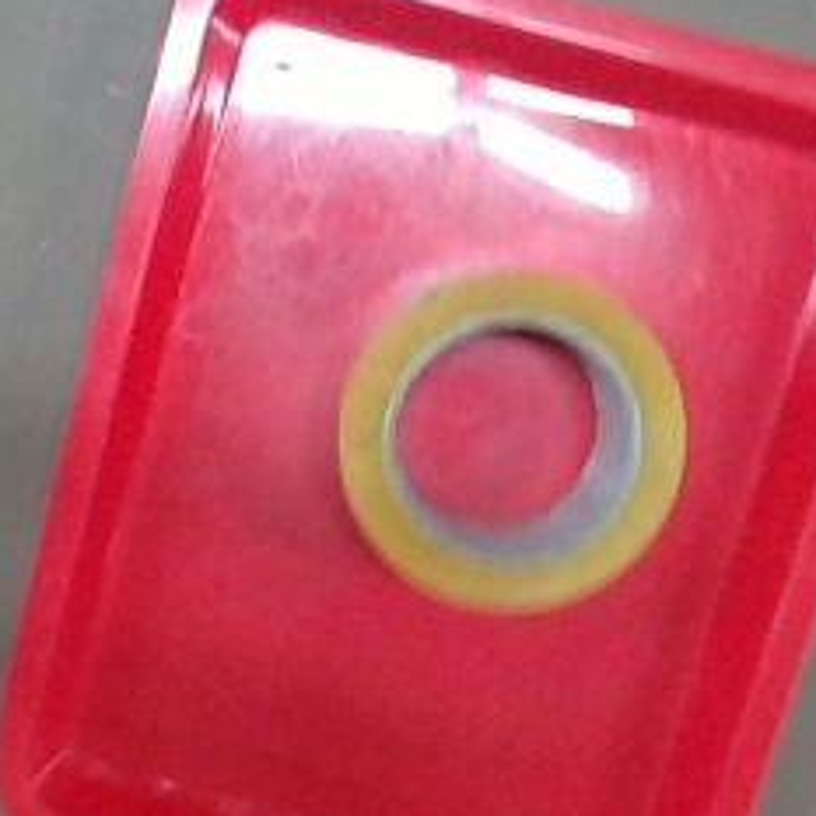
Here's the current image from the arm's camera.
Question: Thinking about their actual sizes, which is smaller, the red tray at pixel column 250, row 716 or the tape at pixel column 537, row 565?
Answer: tape

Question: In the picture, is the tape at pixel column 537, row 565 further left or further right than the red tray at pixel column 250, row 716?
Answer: right

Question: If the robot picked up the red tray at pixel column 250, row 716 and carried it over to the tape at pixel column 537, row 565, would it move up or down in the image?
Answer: up

